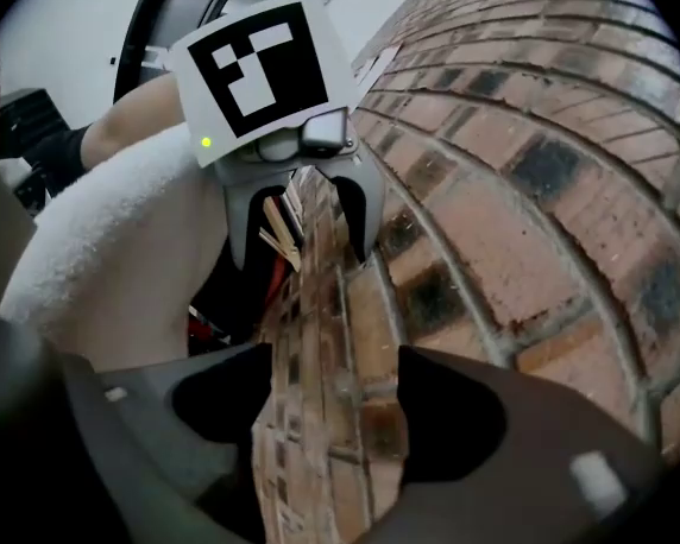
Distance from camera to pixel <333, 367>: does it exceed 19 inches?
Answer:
no
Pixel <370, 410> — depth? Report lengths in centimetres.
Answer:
13.8
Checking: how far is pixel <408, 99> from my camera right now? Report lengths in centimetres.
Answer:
20.2
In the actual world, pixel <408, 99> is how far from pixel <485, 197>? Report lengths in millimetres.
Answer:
241
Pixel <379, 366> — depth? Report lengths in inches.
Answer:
5.8
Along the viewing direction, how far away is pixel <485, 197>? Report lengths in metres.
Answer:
0.103
